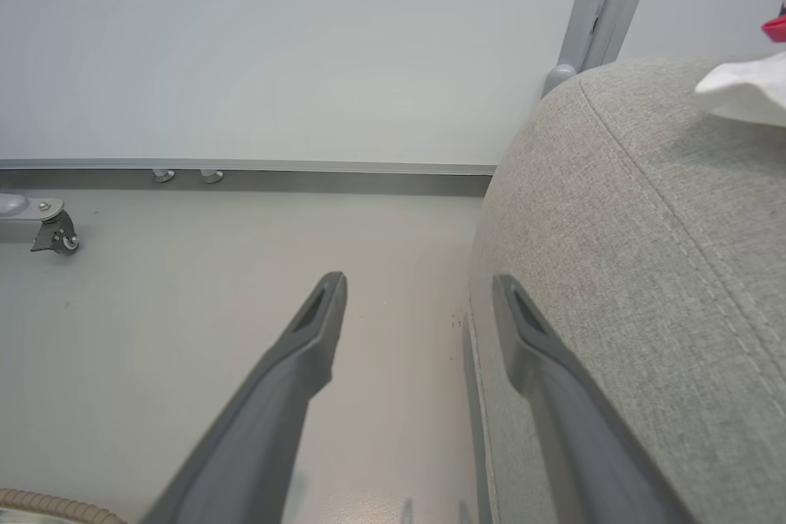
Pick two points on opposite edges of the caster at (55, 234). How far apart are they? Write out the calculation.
True size: about 5.6 cm
Endpoints: (54, 251), (58, 214)
Size in the image = sqrt((58 - 54)^2 + (251 - 214)^2) = 37 px
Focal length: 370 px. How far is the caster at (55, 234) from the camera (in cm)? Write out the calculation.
Distance = focal length * true size / size in the image = 370 * 5.6 / 37 = 56.0 cm
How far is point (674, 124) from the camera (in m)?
0.170
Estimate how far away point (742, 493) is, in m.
0.093
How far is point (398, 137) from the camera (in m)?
0.566
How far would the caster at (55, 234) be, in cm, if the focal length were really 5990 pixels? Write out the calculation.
Distance = focal length * true size / size in the image = 5990 * 5.6 / 37 = 906.6 cm
